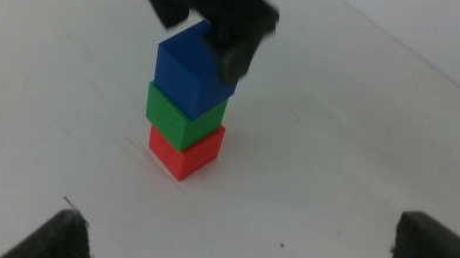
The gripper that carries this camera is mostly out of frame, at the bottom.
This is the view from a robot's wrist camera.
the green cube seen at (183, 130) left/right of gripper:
left
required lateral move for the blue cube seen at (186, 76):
left
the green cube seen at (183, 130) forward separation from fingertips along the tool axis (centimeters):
31.1
